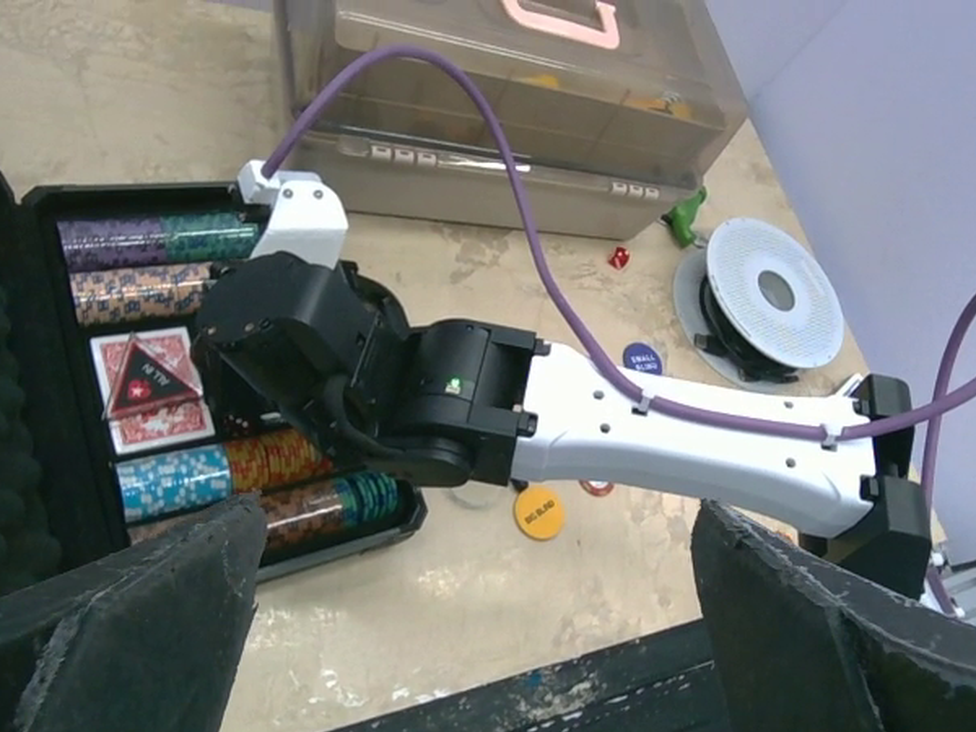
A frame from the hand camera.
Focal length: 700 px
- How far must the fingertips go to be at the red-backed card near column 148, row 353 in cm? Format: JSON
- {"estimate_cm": 44.7}
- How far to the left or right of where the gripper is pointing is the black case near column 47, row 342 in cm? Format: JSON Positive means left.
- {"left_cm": 29.7}
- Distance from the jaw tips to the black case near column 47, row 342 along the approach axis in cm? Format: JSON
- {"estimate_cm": 24.8}
